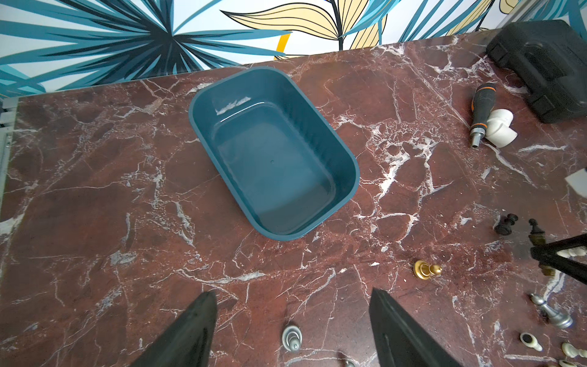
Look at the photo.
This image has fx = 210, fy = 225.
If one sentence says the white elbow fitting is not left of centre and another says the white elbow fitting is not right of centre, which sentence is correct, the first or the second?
the first

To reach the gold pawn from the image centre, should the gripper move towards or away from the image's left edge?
away from

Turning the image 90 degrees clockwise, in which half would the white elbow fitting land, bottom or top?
bottom

